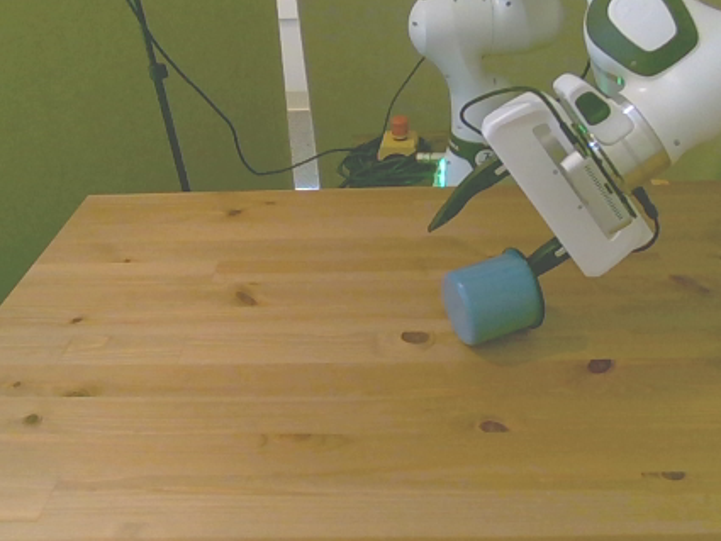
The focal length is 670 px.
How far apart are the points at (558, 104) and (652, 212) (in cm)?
15.6
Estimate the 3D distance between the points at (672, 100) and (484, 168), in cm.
18.0
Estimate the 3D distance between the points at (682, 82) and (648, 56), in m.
0.037
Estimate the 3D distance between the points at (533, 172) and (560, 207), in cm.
4.6
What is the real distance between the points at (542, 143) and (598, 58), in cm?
10.6
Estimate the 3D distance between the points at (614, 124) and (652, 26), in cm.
9.4
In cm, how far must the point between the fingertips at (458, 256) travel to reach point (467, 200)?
6.5
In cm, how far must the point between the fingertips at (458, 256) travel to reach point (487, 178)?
9.1
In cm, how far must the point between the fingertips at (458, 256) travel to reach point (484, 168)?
9.6
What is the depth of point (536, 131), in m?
0.628
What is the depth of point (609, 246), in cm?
66.6
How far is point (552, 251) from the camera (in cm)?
67.7
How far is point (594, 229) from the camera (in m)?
0.660
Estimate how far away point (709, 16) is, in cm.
60.5
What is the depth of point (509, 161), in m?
0.641
